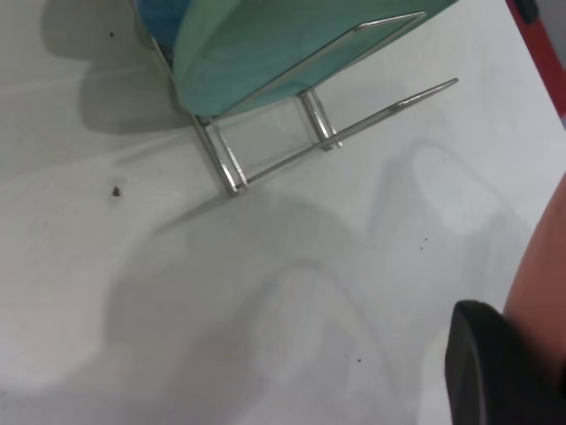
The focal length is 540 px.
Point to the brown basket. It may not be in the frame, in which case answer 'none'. none
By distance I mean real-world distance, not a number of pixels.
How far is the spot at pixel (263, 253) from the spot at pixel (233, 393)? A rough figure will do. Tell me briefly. Approximately 7 cm.
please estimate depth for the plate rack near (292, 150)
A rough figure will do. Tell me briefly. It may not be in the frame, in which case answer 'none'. Estimated at 31 cm.
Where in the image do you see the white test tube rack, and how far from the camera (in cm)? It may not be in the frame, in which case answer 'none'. none
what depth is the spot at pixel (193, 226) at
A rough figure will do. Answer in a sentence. I'd estimate 26 cm.
